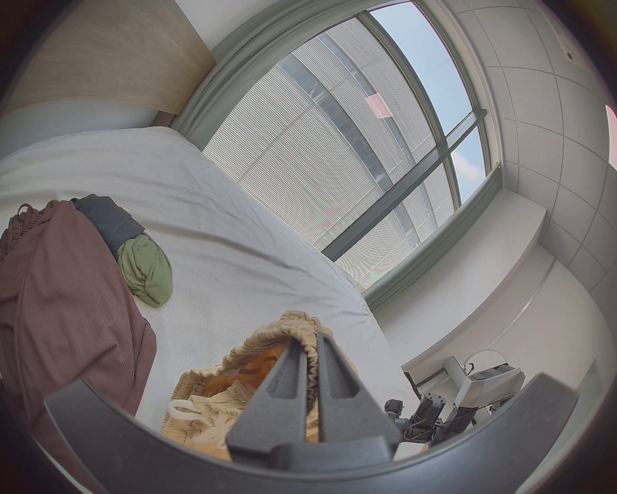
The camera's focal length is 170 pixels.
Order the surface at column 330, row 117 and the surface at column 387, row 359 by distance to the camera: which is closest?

the surface at column 387, row 359

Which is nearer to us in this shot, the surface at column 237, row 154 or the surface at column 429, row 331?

the surface at column 237, row 154

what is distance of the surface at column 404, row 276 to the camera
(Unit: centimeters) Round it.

175 cm

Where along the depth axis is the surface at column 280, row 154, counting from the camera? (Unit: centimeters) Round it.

108 cm

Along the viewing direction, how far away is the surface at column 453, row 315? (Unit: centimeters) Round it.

134 cm

